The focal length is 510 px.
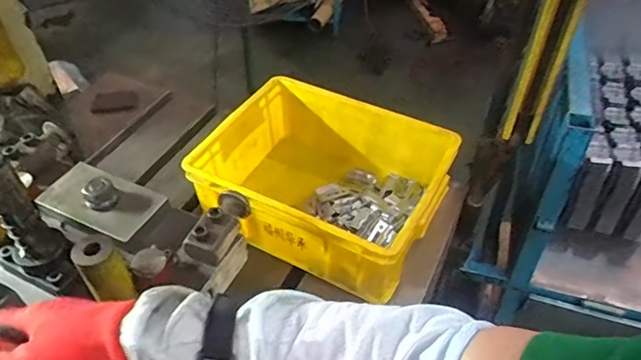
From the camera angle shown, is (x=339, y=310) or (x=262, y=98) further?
(x=262, y=98)

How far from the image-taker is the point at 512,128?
2.875ft

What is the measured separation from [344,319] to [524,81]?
59.4 cm

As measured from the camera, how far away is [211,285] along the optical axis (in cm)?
60.5

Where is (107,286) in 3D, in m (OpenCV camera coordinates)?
(-0.221, 0.111, 0.532)

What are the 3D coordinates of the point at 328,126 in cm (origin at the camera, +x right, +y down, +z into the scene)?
(1.4, -9.6, 92.5)

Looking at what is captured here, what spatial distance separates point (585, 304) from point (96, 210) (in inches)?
36.79

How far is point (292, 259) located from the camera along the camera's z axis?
0.76 m

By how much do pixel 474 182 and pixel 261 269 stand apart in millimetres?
480

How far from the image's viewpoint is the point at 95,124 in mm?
993

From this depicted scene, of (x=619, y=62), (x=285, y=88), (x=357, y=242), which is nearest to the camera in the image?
(x=357, y=242)

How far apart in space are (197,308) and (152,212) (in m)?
0.29

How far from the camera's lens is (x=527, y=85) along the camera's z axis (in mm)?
817

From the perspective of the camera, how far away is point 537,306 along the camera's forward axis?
104.7 centimetres

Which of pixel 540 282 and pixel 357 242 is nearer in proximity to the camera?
pixel 357 242

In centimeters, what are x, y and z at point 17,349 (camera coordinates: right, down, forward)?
(-22.3, 12.5, 37.7)

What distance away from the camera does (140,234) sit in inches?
25.20

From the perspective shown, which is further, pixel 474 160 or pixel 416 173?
pixel 474 160

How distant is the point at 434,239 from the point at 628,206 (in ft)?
1.64

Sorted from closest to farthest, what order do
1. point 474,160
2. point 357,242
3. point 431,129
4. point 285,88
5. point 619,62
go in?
point 357,242 → point 431,129 → point 285,88 → point 474,160 → point 619,62

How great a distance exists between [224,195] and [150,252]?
0.11 metres

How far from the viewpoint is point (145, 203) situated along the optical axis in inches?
25.47

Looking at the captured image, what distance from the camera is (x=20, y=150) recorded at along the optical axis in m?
0.71
